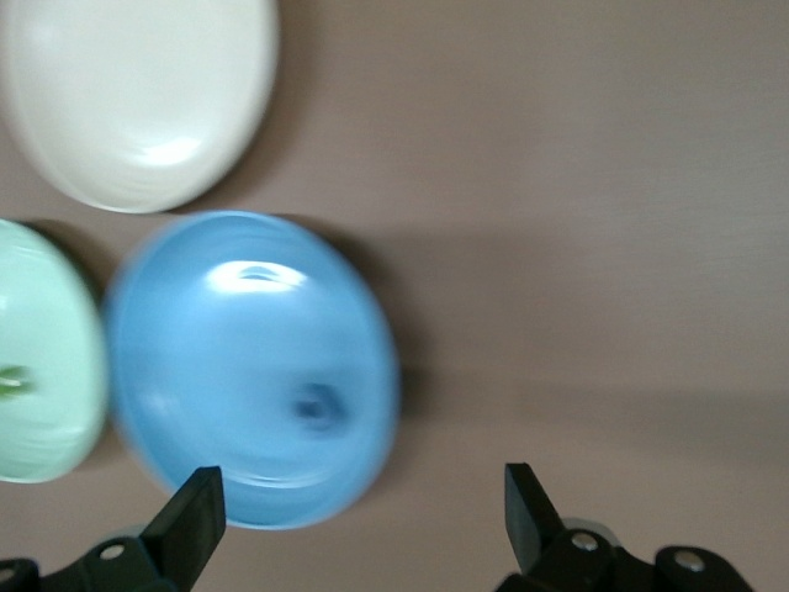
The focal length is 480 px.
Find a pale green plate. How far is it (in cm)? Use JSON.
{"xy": [53, 364], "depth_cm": 38.6}
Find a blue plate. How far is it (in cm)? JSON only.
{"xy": [253, 358], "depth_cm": 31.8}
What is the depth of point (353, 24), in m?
0.275
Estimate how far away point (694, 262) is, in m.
0.236
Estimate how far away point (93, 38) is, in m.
0.331
